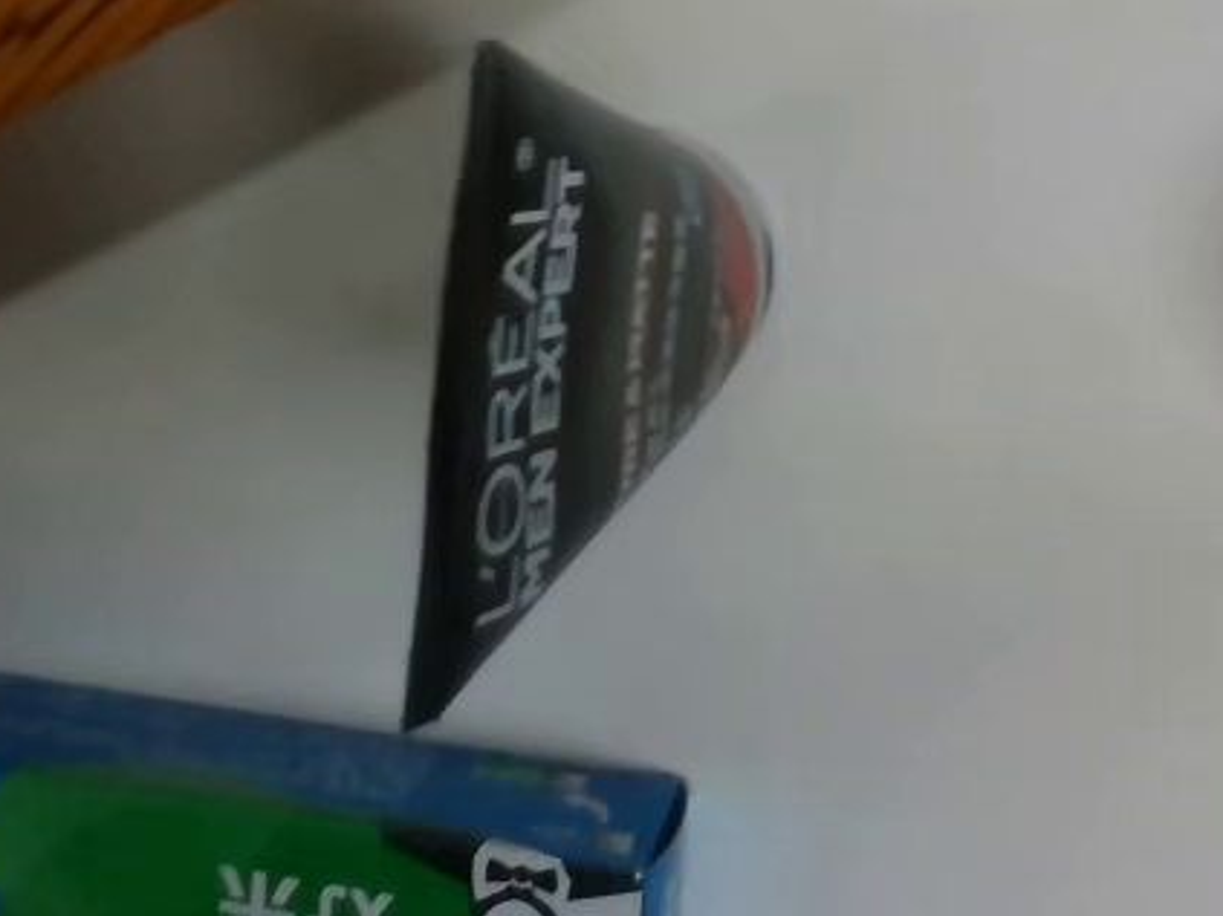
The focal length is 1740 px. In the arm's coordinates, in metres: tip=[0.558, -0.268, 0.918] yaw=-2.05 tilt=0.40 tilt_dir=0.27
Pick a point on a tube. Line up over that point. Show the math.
Tube: at (562, 374)
Spot straight below the gripper: (845, 394)
Gap right in the picture ≈ -0.024 m
Gap up in the picture ≈ 0.016 m
Picture right, in the arm's axes = (cos(yaw), sin(yaw)) = (cos(-2.05), sin(-2.05)) = (-0.461, -0.887)
Picture up, in the arm's axes = (-sin(yaw), cos(yaw)) = (0.887, -0.461)
Move = gap right × picture right + gap up × picture up = -0.024 × (-0.461, -0.887) + 0.016 × (0.887, -0.461) = (0.025, 0.014) m
Goal = tip + move = (0.558, -0.268) + (0.025, 0.014) = (0.583, -0.254) m
Length of the move = √(0.025² + 0.014²) = 0.029 m
Lined up before the move (within 0.02 m)? 0.029 ≥ 0.02, so no
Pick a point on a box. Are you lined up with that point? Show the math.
Box: at (226, 871)
Spot straight below the gripper: (845, 394)
Gap right in the picture ≈ -0.101 m
Gap up in the picture ≈ -0.081 m
Picture right, in the arm's axes = (cos(yaw), sin(yaw)) = (cos(-2.05), sin(-2.05)) = (-0.461, -0.887)
Picture up, in the arm's axes = (-sin(yaw), cos(yaw)) = (0.887, -0.461)
Move = gap right × picture right + gap up × picture up = -0.101 × (-0.461, -0.887) + (-0.081) × (0.887, -0.461) = (-0.025, 0.127) m
Goal = tip + move = (0.558, -0.268) + (-0.025, 0.127) = (0.533, -0.141) m
Length of the move = √((-0.025)² + 0.127²) = 0.129 m
Lined up (within 0.02 m)? 0.129 ≥ 0.02, so no
